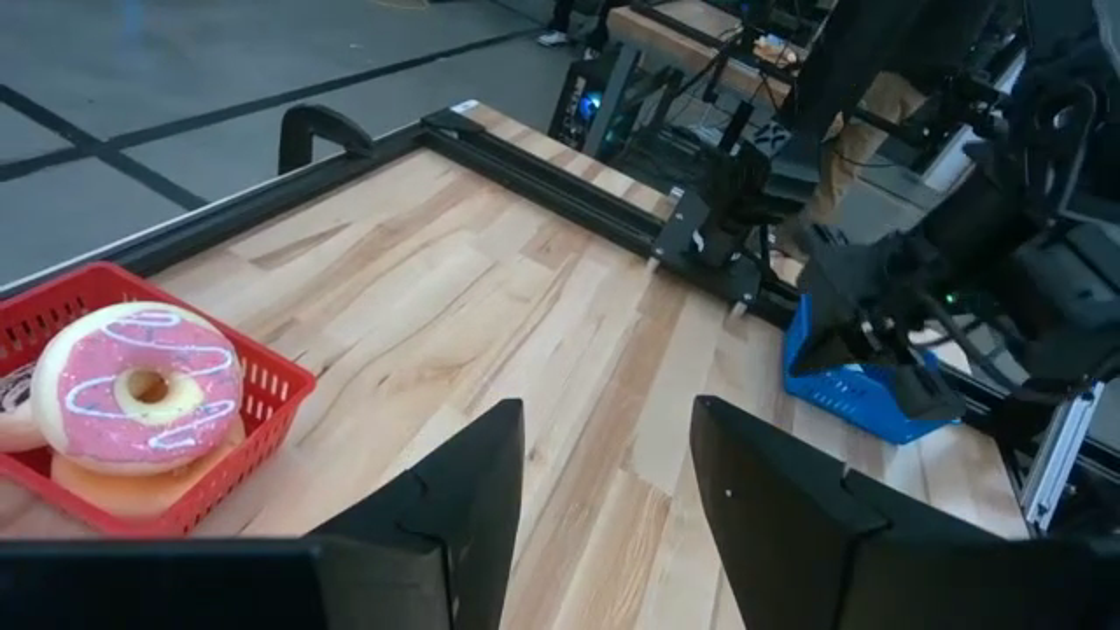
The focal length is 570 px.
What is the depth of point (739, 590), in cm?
8.7
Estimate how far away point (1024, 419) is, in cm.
59.2
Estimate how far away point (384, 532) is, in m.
0.058
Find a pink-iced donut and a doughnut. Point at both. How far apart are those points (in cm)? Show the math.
Pink-iced donut: at (137, 370), depth ≈ 26.0 cm
Doughnut: at (133, 497), depth ≈ 25.8 cm
Difference in the image plane ≈ 5.9 cm
Depth difference = 26.0 − 25.8 = 0.2 cm
Straight-line distance = √(difference in the image plane² + depth difference²) = √(5.9² + 0.2²) = 5.9 cm
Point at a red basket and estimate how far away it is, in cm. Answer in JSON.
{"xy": [37, 314], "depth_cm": 30.0}
